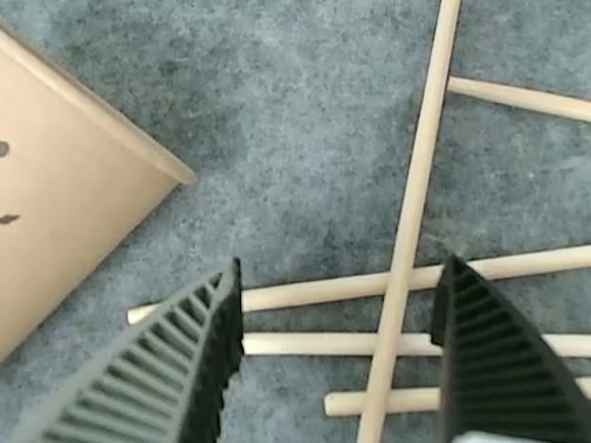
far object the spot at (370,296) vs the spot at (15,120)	the spot at (370,296)
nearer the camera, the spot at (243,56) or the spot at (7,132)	the spot at (7,132)
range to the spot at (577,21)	188mm
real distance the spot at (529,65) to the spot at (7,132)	146mm
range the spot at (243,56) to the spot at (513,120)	85mm
